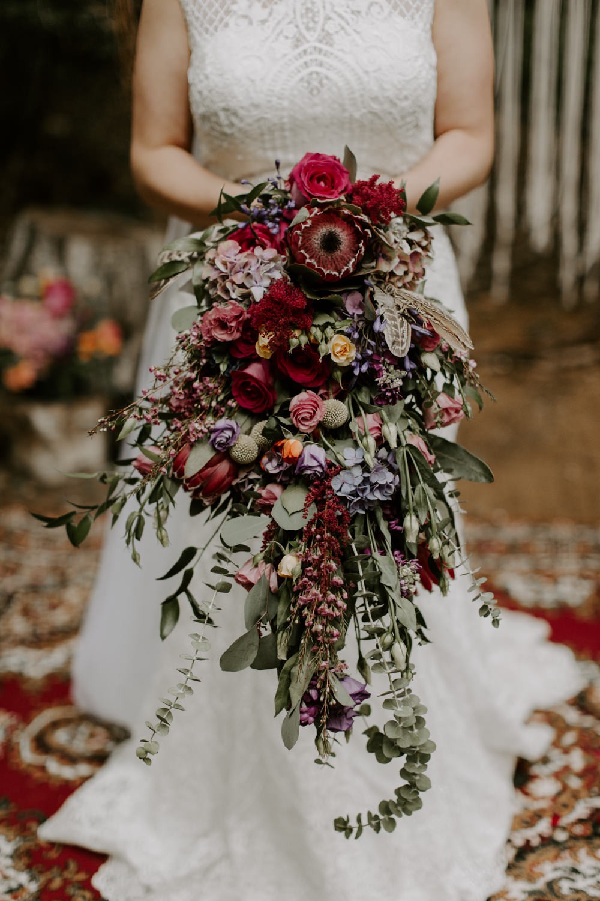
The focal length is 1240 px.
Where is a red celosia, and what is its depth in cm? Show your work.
Position in the image: (282, 313)
Endpoints: (269, 347), (293, 285)
Size in the image = sqrt((293 - 269)^2 + (347 - 285)^2) = 66 px
Real size: about 7.0 cm
Depth = focal length * real size / size in the image = 1240 * 7.0 / 66 = 131.5 cm
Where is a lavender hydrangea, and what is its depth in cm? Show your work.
Position in the image: (240, 270)
Endpoints: (203, 274), (282, 268)
Size in the image = sqrt((282 - 203)^2 + (274 - 268)^2) = 79 px
Real size: about 8.8 cm
Depth = focal length * real size / size in the image = 1240 * 8.8 / 79 = 138.1 cm
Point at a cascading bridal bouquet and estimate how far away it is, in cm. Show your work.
Position in the image: (312, 452)
Endpoints: (301, 160), (339, 830)
Size in the image = sqrt((339 - 301)^2 + (830 - 160)^2) = 671 px
Real size: about 72.2 cm
Depth = focal length * real size / size in the image = 1240 * 72.2 / 671 = 133.4 cm
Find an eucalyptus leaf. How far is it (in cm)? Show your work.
Position in the image: (459, 461)
Endpoints: (429, 441), (492, 481)
Size in the image = sqrt((492 - 429)^2 + (481 - 441)^2) = 75 px
Real size: about 8.5 cm
Depth = focal length * real size / size in the image = 1240 * 8.5 / 75 = 140.5 cm
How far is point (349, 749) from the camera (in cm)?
163.6
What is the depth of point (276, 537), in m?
1.30
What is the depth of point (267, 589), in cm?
129.1
